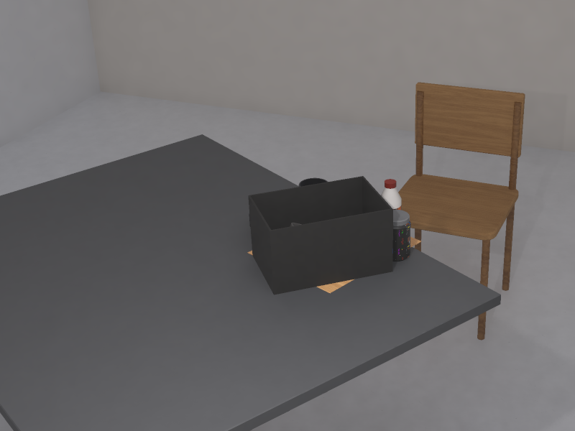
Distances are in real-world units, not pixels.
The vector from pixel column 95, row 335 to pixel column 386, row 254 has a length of 0.71 metres.
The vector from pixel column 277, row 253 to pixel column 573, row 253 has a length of 2.35 metres.
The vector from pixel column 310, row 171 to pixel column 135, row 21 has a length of 1.74 metres.
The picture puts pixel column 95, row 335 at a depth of 2.12 metres.
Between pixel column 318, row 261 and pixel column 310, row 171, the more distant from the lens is pixel column 310, row 171.
